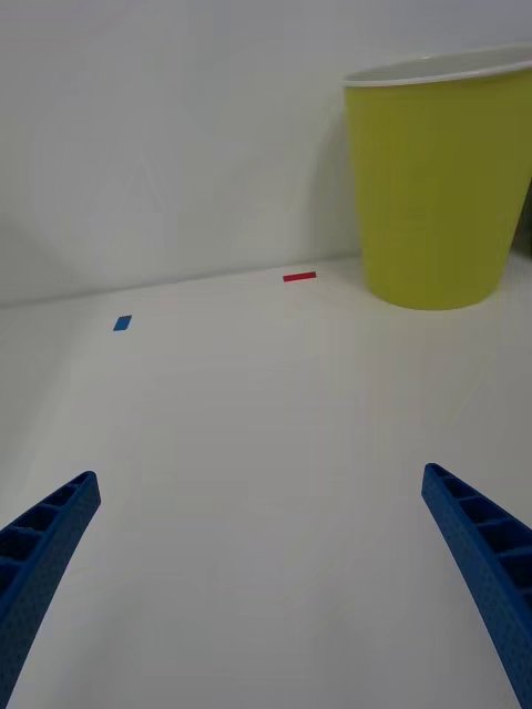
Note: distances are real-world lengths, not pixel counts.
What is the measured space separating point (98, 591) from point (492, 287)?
475 mm

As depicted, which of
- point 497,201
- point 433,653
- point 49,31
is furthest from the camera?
point 49,31

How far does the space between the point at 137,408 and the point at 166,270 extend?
0.282m

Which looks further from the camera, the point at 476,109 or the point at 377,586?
the point at 476,109

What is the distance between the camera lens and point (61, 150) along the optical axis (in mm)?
548

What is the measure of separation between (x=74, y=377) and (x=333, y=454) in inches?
12.62

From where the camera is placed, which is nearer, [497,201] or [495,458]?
[495,458]

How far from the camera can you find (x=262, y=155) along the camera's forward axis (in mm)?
551

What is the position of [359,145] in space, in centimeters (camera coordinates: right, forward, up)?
(9.5, 43.0, 21.0)

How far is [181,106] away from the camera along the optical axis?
51.9 centimetres

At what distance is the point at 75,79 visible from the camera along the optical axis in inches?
19.69

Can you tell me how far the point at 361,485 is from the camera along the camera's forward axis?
31.7 centimetres

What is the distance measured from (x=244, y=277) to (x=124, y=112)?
255 mm

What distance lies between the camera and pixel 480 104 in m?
0.348

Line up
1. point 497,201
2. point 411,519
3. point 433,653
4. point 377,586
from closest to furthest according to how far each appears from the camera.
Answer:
1. point 433,653
2. point 377,586
3. point 411,519
4. point 497,201

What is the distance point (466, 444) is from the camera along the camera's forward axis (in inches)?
13.15

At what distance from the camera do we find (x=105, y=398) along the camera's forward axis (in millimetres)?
459

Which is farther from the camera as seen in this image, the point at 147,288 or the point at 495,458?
the point at 147,288

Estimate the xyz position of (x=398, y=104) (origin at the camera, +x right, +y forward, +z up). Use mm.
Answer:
(114, 368, 215)

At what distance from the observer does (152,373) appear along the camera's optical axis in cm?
48.1

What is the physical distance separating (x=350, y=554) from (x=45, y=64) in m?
0.591

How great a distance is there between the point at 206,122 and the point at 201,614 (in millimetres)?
518

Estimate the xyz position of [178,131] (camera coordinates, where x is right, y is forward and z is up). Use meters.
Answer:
(-0.106, 0.535, 0.279)
